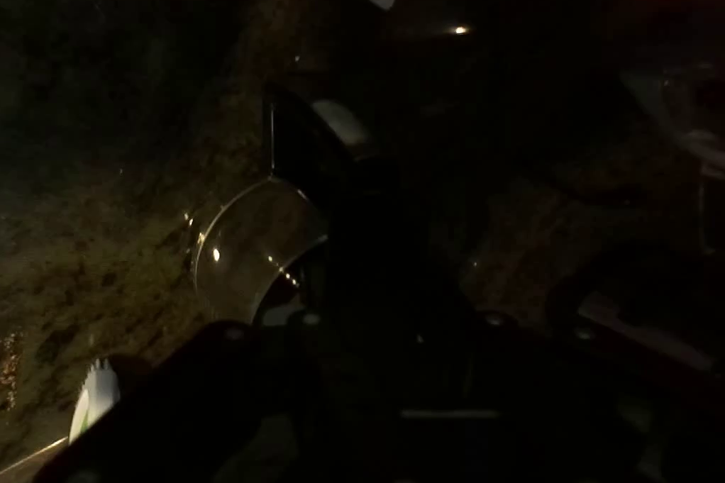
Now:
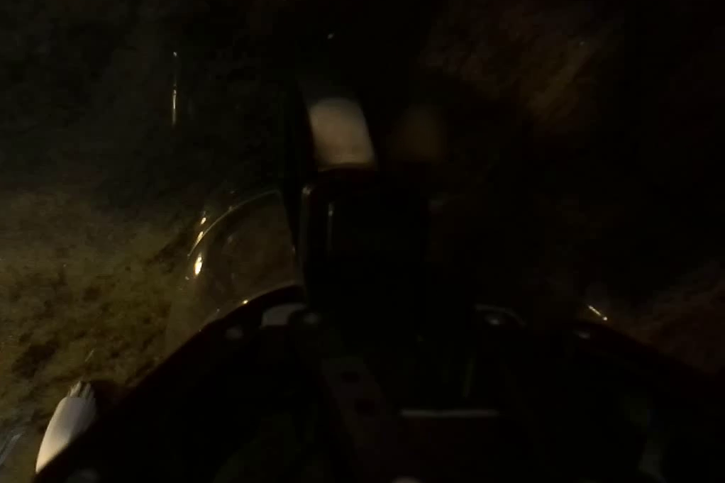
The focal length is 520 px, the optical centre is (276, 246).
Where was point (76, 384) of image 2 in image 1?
[95, 360]
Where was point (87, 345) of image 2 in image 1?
[104, 325]
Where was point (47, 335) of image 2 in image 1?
[68, 321]
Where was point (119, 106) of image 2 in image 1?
[132, 118]
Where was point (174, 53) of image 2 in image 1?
[176, 75]
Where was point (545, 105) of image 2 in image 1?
[441, 105]
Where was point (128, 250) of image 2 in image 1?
[139, 239]
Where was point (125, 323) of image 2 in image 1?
[137, 301]
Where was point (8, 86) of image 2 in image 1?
[34, 105]
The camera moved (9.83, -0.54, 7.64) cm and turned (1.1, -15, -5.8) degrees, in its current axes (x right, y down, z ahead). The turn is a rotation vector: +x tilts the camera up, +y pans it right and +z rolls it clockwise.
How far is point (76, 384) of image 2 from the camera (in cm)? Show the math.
Match in image 1: (95, 360)
Lens distortion: small
With the camera's turn undone = (95, 360) rotated by (-1.1, 15, 5.8) degrees = (227, 353)
Parallax in x = 227 - 76 = 151 px
Pixels from centre = 227 - 276 = -49 px
Depth = (focal length × move right - pixels from centre × move ahead) / parallax = (520 × 9.83 - (-49) × 7.64) / 151 = (5111.6 - (-374.36)) / 151 = 5485.96 / 151 = 36.3 cm
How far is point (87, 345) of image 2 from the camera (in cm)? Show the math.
Match in image 1: (104, 325)
Lens distortion: small
With the camera's turn undone = (104, 325) rotated by (-1.1, 15, 5.8) degrees = (238, 321)
Parallax in x = 238 - 87 = 151 px
Pixels from centre = 238 - 276 = -38 px
Depth = (focal length × move right - pixels from centre × move ahead) / parallax = (520 × 9.83 - (-38) × 7.64) / 151 = (5111.6 - (-290.32)) / 151 = 5401.92 / 151 = 35.8 cm
